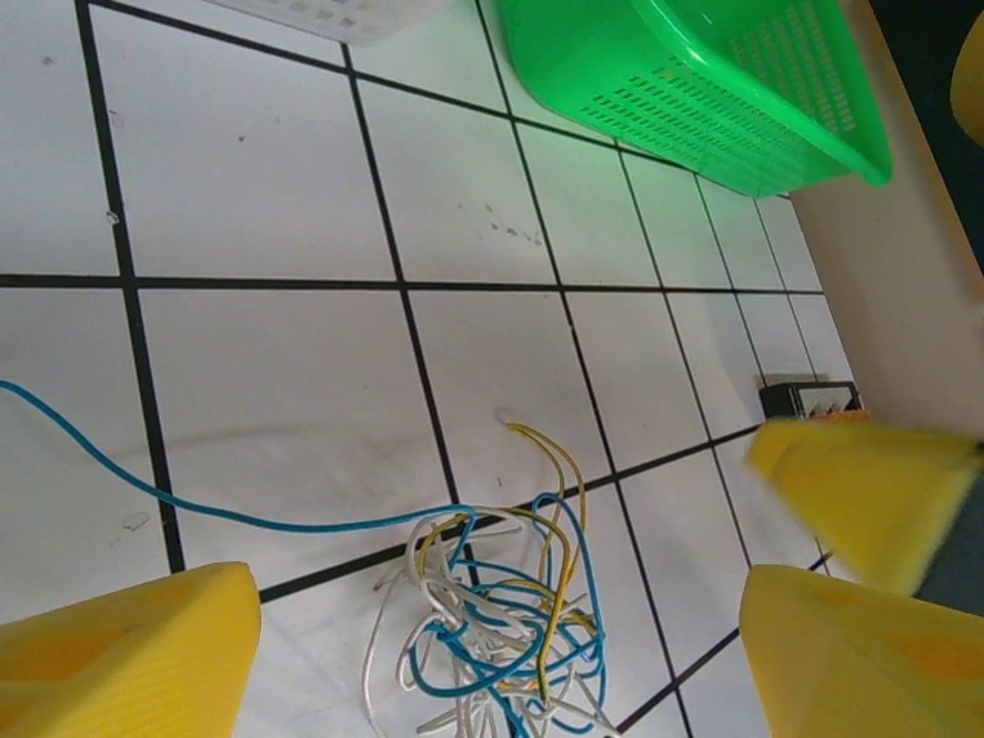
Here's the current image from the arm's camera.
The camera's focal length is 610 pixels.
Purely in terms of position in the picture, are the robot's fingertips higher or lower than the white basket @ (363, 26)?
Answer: lower
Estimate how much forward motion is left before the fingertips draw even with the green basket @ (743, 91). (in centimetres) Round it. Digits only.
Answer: 27
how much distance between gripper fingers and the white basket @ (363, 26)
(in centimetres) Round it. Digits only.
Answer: 24
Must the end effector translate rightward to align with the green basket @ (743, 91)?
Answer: yes
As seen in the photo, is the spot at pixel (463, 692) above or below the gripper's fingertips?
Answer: below
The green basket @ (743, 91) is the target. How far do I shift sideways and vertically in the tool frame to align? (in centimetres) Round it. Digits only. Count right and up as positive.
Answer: (12, 6)
